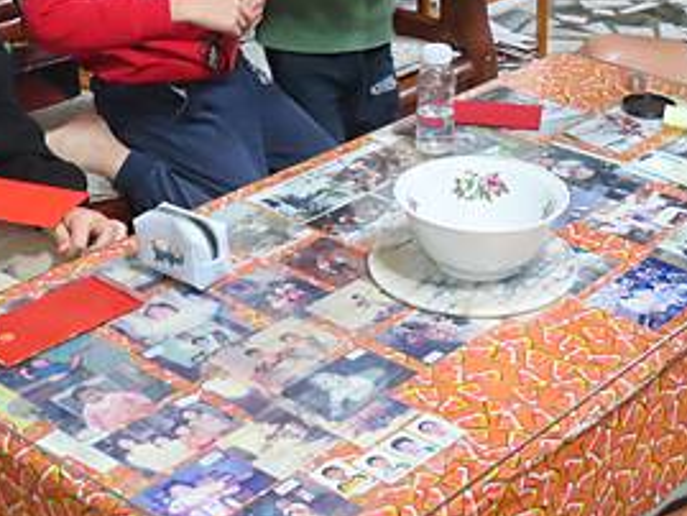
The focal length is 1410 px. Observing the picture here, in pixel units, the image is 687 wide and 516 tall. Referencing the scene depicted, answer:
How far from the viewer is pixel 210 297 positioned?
1512 mm

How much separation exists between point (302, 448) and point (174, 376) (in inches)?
6.8

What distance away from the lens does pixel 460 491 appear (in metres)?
1.22

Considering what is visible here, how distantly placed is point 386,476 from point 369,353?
20 centimetres

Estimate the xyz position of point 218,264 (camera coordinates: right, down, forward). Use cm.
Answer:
(-13, 1, 153)

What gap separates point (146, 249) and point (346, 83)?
101 centimetres

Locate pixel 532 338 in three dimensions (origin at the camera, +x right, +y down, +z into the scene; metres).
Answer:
(0.19, 0.08, 1.43)

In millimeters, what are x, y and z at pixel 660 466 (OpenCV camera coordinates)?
(331, 218, 1470)

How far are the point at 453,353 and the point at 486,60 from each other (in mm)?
1371

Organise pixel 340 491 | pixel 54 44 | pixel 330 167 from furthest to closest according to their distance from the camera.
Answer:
pixel 54 44, pixel 330 167, pixel 340 491

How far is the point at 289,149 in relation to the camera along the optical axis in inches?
94.3

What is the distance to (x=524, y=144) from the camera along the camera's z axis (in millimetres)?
1871

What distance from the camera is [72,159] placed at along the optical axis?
2.23 meters

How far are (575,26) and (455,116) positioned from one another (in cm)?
227

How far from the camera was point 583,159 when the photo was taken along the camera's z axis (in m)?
1.83

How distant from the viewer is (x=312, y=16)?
95.9 inches

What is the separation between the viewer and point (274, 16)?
8.08 ft

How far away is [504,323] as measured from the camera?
1.46 meters

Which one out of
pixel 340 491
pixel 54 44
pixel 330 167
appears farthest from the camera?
pixel 54 44

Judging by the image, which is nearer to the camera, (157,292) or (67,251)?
(157,292)

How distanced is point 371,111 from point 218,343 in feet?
3.90

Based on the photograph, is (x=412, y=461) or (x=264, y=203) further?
(x=264, y=203)
